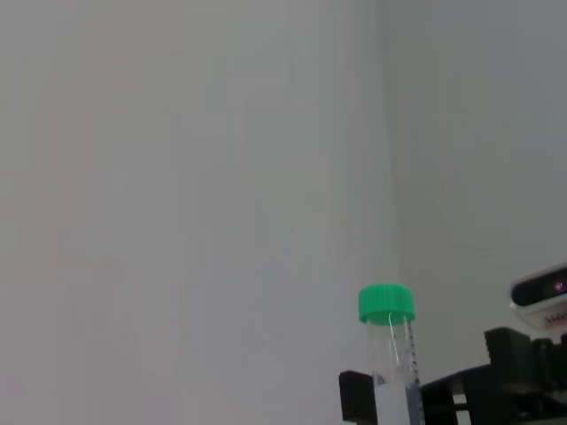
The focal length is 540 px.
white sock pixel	Not in frame
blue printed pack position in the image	Not in this picture
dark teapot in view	False
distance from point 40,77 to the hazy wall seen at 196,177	18 centimetres
